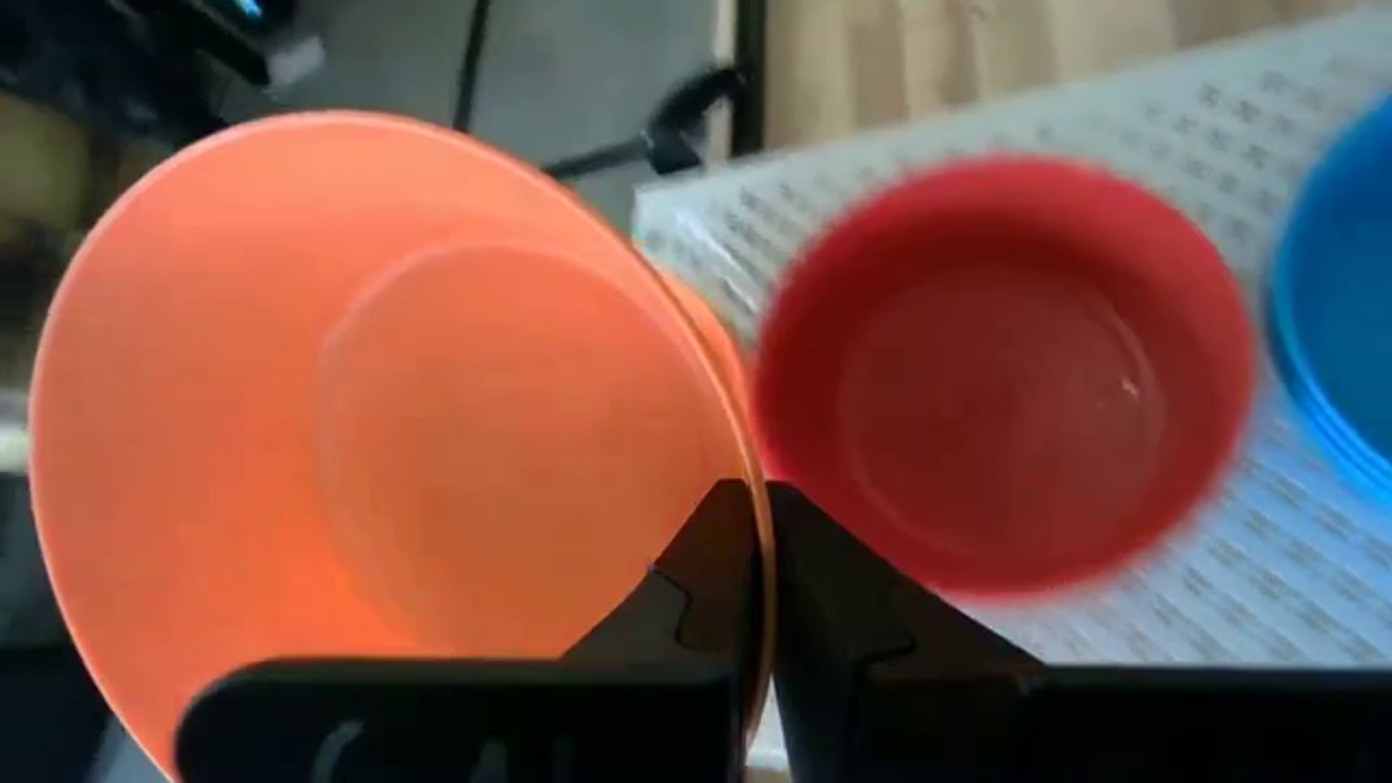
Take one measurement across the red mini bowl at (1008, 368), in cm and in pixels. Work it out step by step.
Physical span ≈ 11.9 cm
Edge pixels: (829, 231), (1190, 506)
Span in pixels = √((1190 − 829)² + (506 − 231)²) = 454 px
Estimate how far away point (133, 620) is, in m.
0.132
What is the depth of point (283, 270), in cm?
13.1
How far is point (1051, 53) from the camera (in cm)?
42.1
